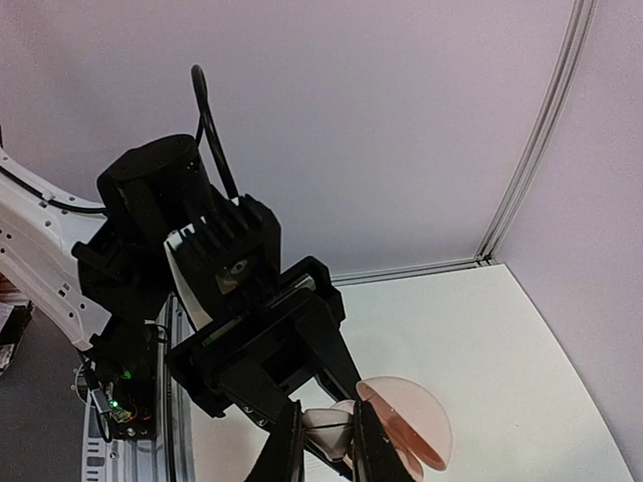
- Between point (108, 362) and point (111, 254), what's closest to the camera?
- point (111, 254)
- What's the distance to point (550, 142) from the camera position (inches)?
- 22.9 in
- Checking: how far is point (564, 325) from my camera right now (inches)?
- 22.5 in
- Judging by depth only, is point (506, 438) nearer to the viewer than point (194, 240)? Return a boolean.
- false
